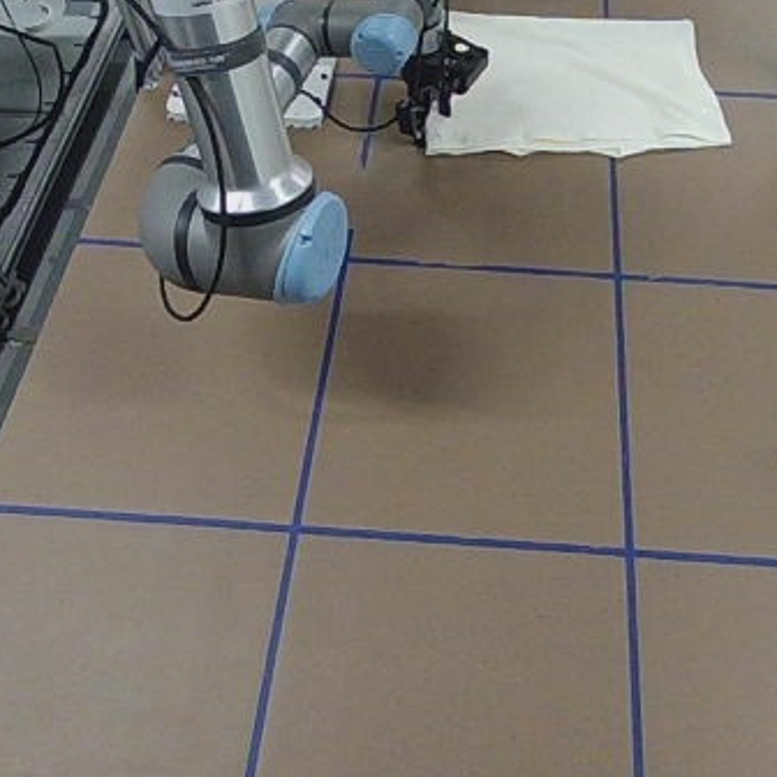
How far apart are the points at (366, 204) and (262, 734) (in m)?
0.73
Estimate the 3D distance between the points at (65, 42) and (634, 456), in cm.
232.8
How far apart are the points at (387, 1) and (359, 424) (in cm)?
54.8
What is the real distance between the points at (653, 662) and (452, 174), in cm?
75.6
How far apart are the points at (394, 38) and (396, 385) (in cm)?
44.8
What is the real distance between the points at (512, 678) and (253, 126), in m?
0.64
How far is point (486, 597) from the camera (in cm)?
97.9
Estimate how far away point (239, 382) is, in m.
1.14
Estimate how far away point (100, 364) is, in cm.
115.0
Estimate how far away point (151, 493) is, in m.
1.05
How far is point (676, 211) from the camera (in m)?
1.31
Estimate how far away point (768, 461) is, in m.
1.08
